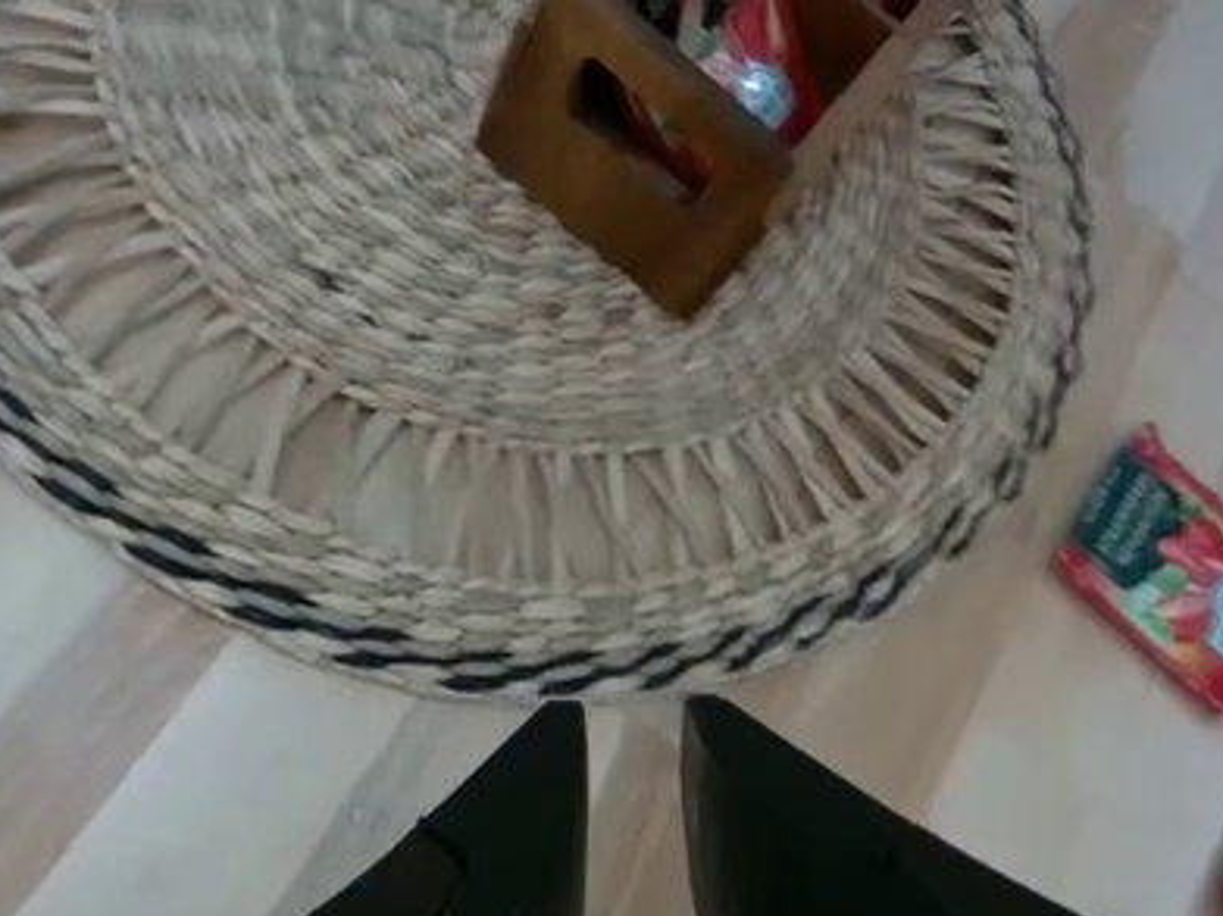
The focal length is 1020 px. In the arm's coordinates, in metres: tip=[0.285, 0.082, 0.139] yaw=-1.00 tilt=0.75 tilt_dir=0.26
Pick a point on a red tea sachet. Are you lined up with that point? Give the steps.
Red tea sachet: pixel (1162, 561)
Going straight down, the gripper lands at: (425, 859)
Gap right in the image ≈ 0.222 m
Gap up in the image ≈ 0.093 m
Image right, in the arm's axes = (cos(yaw), sin(yaw)) = (cos(-1.00), sin(-1.00)) = (0.540, -0.841)
Image up, in the arm's axes = (-sin(yaw), cos(yaw)) = (0.841, 0.540)
Move = gap right * image right + gap up * image up = 0.222 * (0.540, -0.841) + 0.093 * (0.841, 0.540) = (0.198, -0.136) m
Target = tip + move = (0.285, 0.082) + (0.198, -0.136) = (0.483, -0.054) m
Distance to move = sqrt(0.198^2 + (-0.136)^2) = 0.240 m
Lined up (within 0.02 m)? 0.240 >= 0.02, so no
